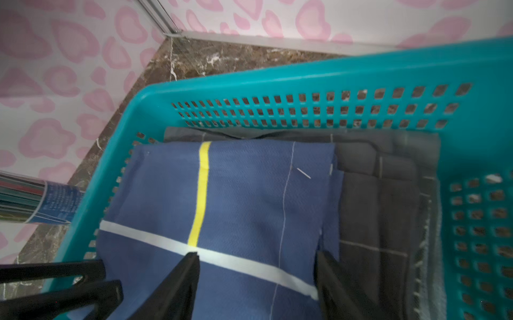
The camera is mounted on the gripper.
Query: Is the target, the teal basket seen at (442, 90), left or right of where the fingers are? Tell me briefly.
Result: Right, judging by the image.
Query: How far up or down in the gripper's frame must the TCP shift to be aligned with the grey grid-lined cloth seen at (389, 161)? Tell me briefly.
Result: It's 2.9 centimetres up.
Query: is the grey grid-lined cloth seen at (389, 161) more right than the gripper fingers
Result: yes
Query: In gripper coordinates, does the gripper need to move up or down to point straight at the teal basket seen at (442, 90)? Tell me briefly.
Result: The gripper should go up.
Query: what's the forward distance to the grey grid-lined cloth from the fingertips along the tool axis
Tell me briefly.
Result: Something like 5.4 centimetres.
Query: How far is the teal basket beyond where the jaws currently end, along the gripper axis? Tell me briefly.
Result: It's 6.2 centimetres.
